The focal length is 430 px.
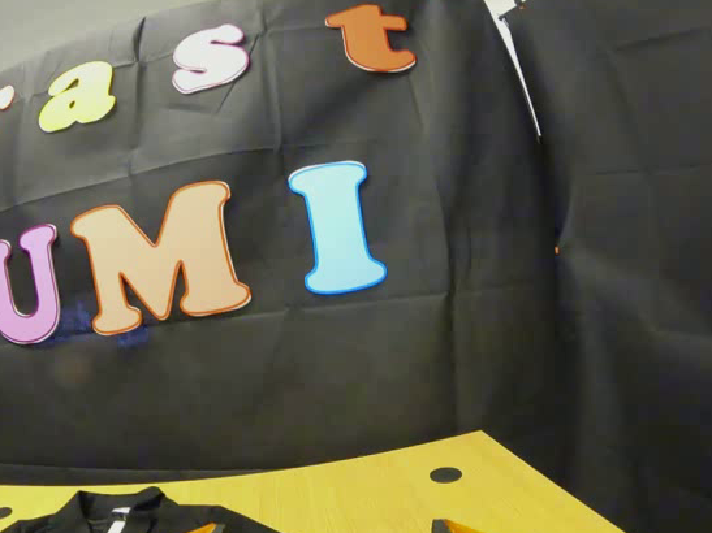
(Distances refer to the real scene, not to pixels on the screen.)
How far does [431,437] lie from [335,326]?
1.190ft

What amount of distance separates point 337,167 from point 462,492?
0.786m

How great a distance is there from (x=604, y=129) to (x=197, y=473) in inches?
52.81

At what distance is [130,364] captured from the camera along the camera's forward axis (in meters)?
0.818

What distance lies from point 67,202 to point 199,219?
1.166 ft

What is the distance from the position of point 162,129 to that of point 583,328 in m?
1.165

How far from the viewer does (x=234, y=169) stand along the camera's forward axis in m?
0.926

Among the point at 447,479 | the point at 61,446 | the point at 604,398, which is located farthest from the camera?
the point at 604,398

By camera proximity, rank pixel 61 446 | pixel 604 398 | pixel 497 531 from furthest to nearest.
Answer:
pixel 604 398 → pixel 61 446 → pixel 497 531

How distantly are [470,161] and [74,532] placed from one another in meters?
1.175

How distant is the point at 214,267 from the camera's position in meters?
0.882

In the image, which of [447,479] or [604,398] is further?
[604,398]

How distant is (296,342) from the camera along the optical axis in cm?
88.2

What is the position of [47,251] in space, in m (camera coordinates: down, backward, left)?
(-0.092, -0.828, 0.711)

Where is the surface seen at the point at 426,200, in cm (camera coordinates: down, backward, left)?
(-17.7, -97.4, -16.1)

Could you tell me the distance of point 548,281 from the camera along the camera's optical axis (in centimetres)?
100.3

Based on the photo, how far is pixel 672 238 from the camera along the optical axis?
75.7cm

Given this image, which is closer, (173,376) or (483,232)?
(173,376)

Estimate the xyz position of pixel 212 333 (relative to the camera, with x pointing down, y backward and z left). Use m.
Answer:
(0.150, -0.860, 0.300)

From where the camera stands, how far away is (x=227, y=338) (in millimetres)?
863

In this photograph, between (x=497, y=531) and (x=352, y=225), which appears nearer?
(x=497, y=531)

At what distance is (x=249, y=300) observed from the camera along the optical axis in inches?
34.75

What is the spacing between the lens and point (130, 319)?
0.835 metres
